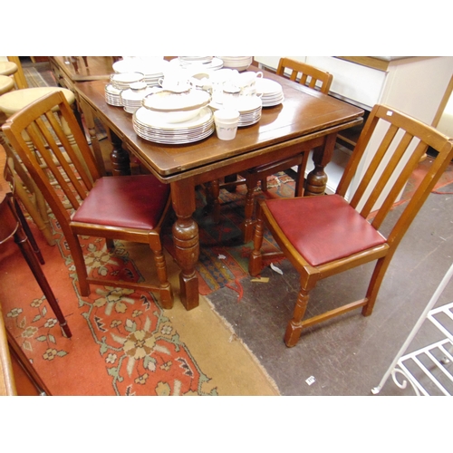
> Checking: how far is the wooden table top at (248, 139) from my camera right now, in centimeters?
153.5cm
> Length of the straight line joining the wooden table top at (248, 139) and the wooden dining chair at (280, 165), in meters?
0.517m
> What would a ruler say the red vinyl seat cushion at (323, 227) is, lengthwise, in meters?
0.444m
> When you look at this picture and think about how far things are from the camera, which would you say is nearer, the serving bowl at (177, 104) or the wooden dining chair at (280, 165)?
the serving bowl
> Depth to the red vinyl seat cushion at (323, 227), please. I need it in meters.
1.628m
